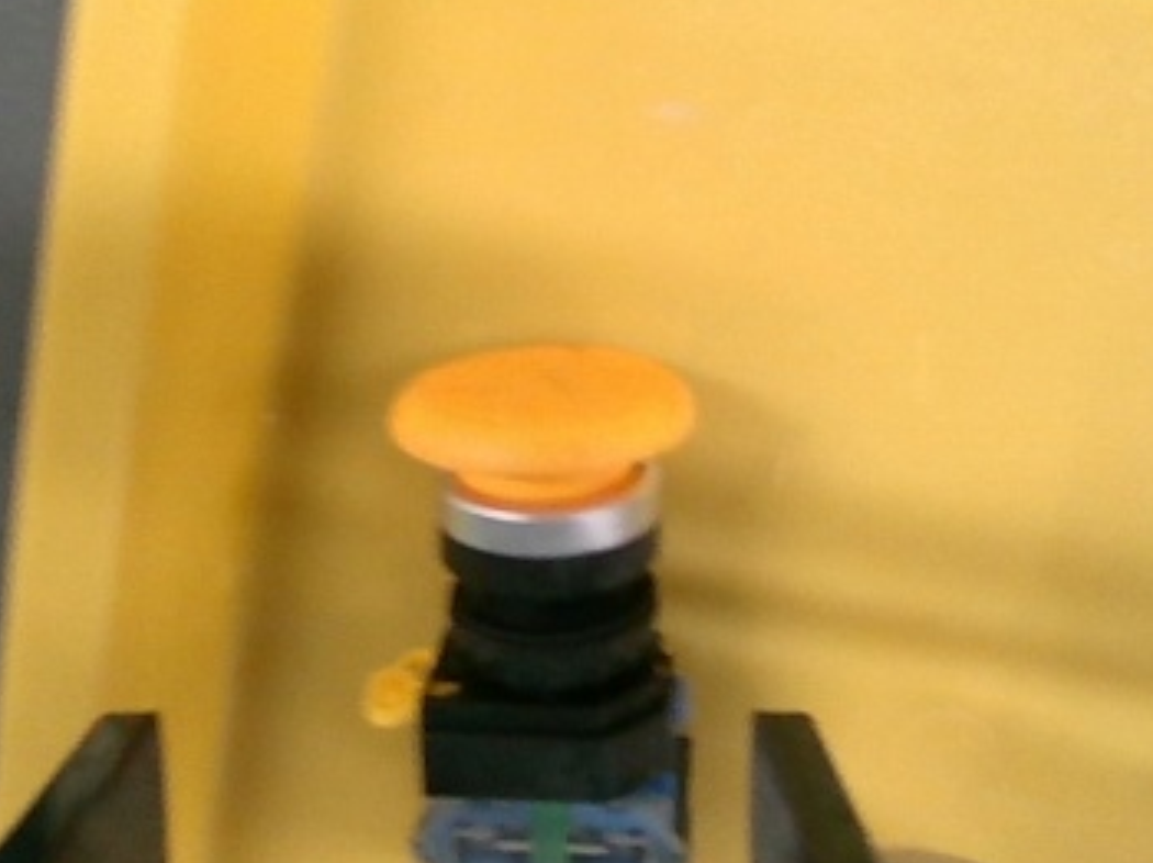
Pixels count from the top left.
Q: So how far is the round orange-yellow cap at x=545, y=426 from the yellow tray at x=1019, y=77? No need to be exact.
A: About 8 centimeters.
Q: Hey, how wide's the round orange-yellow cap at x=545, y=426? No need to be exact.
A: About 4 centimeters.
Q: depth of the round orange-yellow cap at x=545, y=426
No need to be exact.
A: About 16 centimeters.
